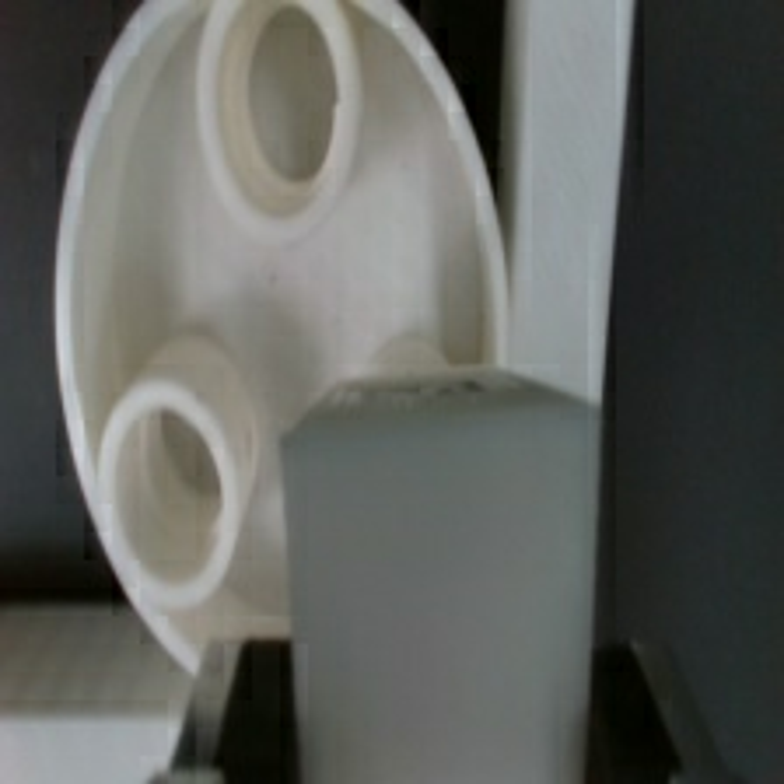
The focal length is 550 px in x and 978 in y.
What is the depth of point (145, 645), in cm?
16.3
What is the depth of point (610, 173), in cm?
11.3
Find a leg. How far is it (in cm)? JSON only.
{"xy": [435, 561], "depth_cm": 7.1}
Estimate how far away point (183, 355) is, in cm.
13.9
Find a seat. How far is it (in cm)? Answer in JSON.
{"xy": [393, 274], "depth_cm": 14.2}
